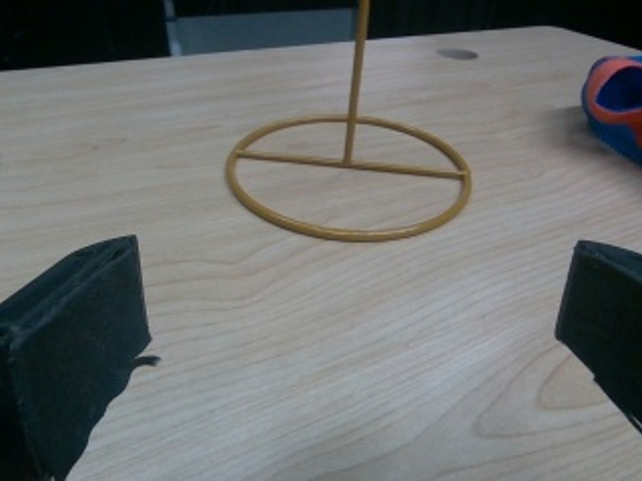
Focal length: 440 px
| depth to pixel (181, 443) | 14.3cm |
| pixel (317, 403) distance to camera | 15.7cm |
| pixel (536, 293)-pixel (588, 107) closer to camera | pixel (536, 293) |
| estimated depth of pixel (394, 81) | 44.3cm |
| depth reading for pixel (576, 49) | 56.6cm |
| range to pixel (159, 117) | 35.0cm |
